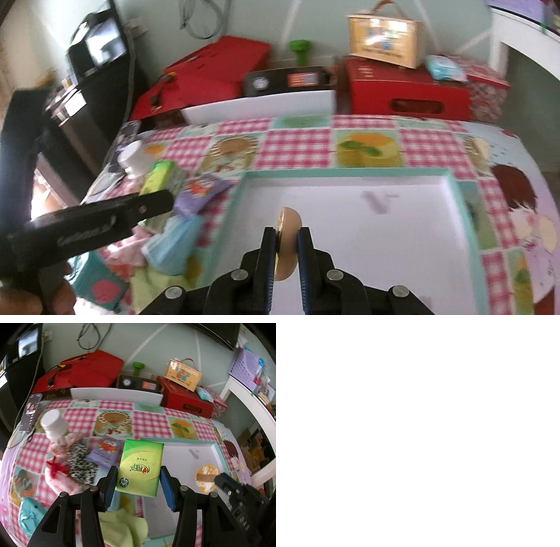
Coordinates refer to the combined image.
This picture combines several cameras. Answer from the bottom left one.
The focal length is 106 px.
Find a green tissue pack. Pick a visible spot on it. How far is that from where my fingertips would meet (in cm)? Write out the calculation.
Where the fingertips would meet: pixel (137, 469), depth ≈ 13.1 cm
Green tissue pack: pixel (140, 467), depth ≈ 11.2 cm
Forward = object depth - fingertip depth = 11.2 - 13.1 = -1.9 cm
Right of the fingertips ≈ 0.4 cm
Down from the fingertips ≈ -0.7 cm
Distance = sqrt(forward^2 + right^2 + down^2) = sqrt((-1.9)^2 + 0.4^2 + (-0.7)^2) = 2.1 cm
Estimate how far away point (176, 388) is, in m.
0.502
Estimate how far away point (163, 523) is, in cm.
16.9
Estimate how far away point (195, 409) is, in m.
0.508
